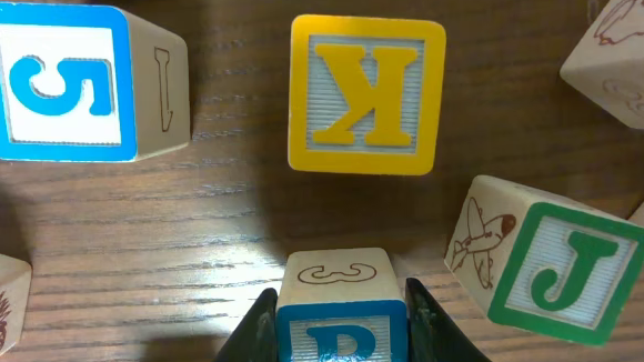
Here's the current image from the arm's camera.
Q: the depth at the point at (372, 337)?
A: 8.2 cm
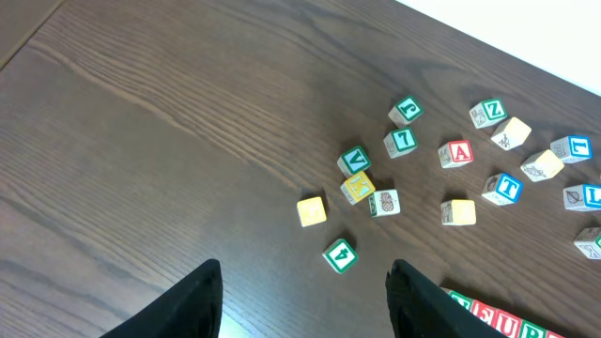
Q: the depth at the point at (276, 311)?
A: 37.1 cm
